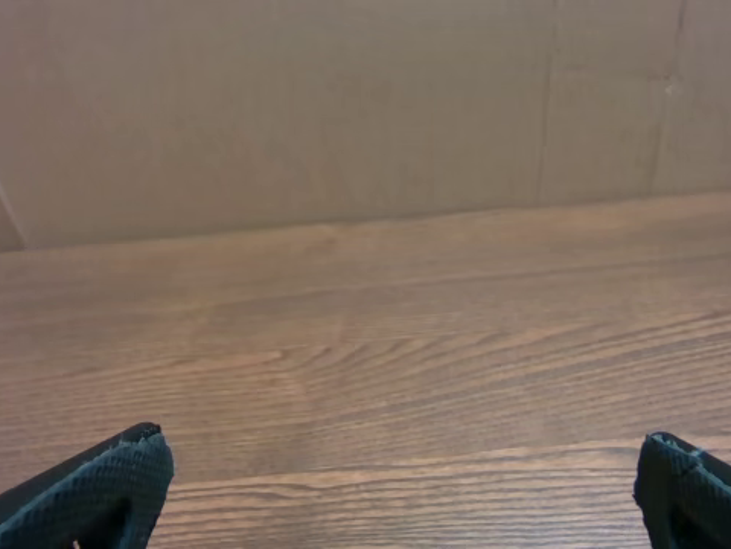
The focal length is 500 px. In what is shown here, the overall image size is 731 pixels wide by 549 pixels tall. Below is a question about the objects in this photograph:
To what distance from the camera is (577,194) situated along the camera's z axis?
60.3 centimetres

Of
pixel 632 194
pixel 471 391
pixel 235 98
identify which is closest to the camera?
pixel 471 391

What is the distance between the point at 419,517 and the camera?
263mm

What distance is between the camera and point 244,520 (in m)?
0.275

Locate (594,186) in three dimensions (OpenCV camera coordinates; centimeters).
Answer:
(28.7, -11.0, 59.7)

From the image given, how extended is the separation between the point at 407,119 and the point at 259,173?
184 mm

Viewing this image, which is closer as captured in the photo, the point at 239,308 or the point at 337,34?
the point at 239,308

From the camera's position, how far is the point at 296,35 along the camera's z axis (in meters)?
0.519

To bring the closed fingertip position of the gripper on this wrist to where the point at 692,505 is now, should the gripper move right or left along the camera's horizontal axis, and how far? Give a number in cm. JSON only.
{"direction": "right", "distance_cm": 4.5}

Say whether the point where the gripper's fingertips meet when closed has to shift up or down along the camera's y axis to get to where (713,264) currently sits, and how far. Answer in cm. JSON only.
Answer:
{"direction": "up", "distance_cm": 4.3}

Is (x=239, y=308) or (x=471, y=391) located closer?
(x=471, y=391)

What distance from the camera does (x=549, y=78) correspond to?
0.536m

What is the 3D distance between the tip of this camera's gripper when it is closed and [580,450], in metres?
0.238

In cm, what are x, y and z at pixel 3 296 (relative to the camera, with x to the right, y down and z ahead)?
(-37.0, 2.3, 53.5)

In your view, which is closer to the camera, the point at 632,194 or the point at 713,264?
the point at 713,264

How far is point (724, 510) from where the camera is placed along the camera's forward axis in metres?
0.067

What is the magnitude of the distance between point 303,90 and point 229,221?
18.6cm

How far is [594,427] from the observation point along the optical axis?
300 mm

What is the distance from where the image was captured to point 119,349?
1.413 feet

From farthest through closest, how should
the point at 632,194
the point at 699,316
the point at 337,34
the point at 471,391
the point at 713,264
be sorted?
the point at 632,194
the point at 337,34
the point at 713,264
the point at 699,316
the point at 471,391

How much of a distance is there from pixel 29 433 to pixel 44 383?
0.187 feet

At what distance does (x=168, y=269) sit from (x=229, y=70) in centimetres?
22.2

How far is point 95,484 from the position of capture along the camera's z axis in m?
0.077

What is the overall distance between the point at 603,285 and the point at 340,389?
0.850 feet

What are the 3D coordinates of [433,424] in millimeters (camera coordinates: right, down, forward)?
(44, 97, 318)

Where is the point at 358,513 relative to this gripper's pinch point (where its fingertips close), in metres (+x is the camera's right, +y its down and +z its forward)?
(-0.010, 0.096, 0.174)

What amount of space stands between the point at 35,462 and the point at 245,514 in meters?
0.154
